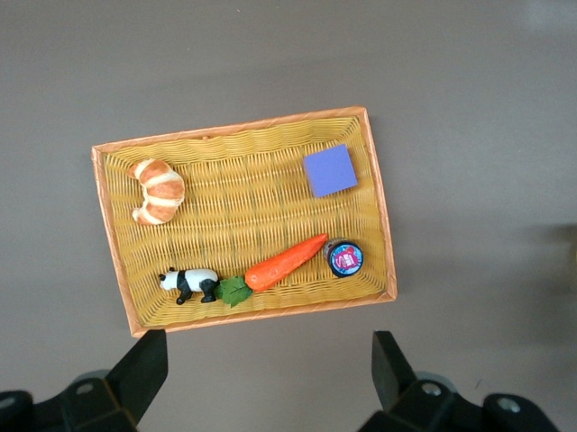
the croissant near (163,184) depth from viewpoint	0.504 m
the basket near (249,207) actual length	0.395 m
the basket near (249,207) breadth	0.279 m
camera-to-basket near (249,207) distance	0.555 m
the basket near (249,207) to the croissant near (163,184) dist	0.132 m
